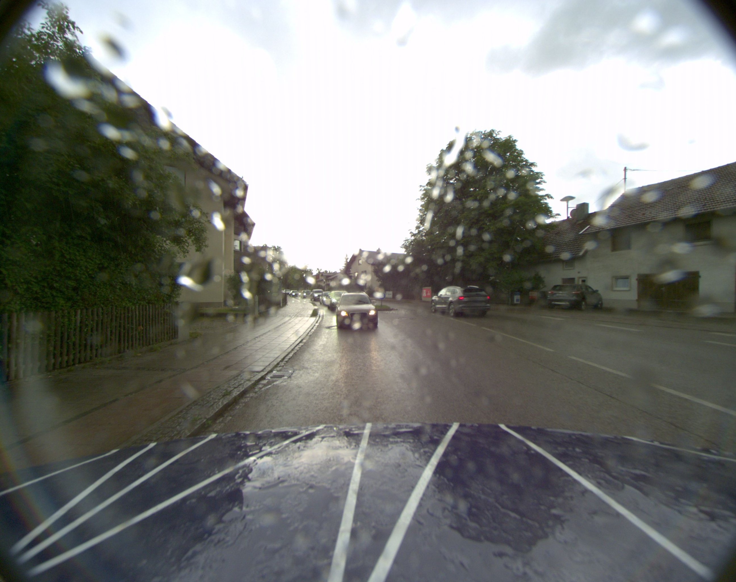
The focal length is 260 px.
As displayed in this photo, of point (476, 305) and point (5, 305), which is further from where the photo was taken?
point (476, 305)

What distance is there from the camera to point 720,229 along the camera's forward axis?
13229 mm

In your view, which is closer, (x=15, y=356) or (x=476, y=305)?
(x=15, y=356)

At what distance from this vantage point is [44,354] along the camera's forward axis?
163 inches

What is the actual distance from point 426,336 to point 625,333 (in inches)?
252

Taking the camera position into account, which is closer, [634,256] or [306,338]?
[306,338]

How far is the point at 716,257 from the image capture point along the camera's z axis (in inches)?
525

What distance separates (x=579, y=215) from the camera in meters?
22.8

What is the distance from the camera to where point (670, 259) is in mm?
14851

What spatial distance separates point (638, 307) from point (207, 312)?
25548mm

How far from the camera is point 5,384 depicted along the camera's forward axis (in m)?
3.69

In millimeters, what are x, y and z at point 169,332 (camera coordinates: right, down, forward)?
(-5357, 1042, 6918)

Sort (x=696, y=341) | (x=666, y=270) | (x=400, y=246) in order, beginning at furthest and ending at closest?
(x=400, y=246) → (x=666, y=270) → (x=696, y=341)

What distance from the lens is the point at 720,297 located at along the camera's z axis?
1327 centimetres

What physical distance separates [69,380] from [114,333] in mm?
1099

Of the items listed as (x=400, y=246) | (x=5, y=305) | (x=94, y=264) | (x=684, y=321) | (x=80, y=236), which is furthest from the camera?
(x=400, y=246)

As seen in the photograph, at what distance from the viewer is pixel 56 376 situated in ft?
14.2

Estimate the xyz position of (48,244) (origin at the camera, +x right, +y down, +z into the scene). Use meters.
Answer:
(-5.16, -0.80, 4.16)

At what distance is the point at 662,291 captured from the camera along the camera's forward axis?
1515 cm

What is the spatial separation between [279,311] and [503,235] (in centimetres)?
1680

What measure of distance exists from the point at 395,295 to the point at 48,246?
3362cm

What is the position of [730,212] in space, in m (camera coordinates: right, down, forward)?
(18.12, -4.05, 12.96)

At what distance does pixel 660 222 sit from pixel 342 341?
19116mm
